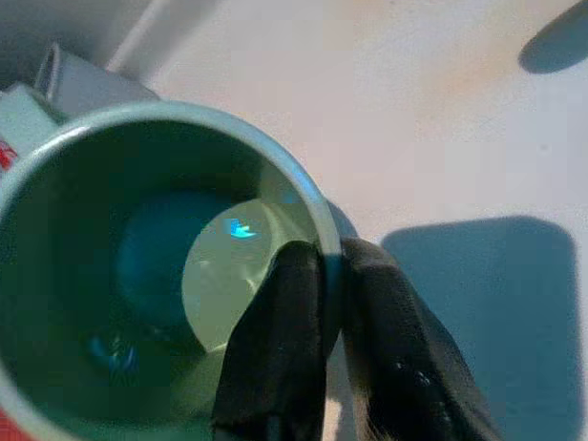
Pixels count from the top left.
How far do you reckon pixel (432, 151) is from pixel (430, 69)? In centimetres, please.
Roughly 3.2cm in a straight line.
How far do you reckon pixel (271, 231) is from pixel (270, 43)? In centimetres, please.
Roughly 12.9cm in a straight line.
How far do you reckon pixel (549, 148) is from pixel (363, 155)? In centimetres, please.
Roughly 6.5cm in a straight line.
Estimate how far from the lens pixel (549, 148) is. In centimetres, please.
The depth is 10.6cm.
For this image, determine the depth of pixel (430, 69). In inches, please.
Estimated at 5.5in.
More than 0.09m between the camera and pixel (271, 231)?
Yes.
